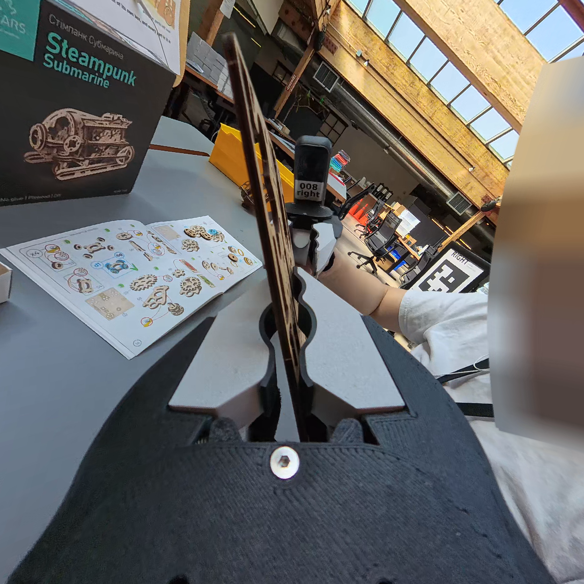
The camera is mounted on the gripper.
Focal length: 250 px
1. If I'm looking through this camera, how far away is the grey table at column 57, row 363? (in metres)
0.176 metres
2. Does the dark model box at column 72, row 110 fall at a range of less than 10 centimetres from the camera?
no
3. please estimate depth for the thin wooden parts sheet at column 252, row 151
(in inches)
2.6 inches
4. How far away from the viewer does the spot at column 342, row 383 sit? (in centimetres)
7.0 centimetres
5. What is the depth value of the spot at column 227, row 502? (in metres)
0.045 metres
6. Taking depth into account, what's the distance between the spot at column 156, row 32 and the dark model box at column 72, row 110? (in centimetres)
31.5 centimetres
